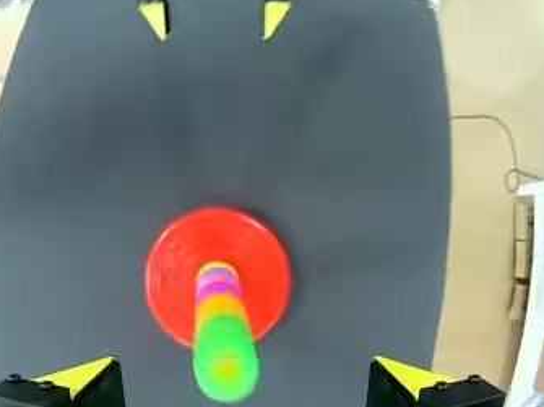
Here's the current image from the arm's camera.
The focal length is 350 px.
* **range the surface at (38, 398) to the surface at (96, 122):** 0.409 m
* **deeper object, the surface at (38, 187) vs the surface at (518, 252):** the surface at (518, 252)
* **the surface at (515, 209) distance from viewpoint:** 1.364 m
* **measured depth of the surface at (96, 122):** 0.399 m
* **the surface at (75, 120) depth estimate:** 0.395 m
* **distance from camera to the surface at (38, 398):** 0.061 m
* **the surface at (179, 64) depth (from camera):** 0.423 m
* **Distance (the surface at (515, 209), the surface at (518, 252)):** 0.204 m
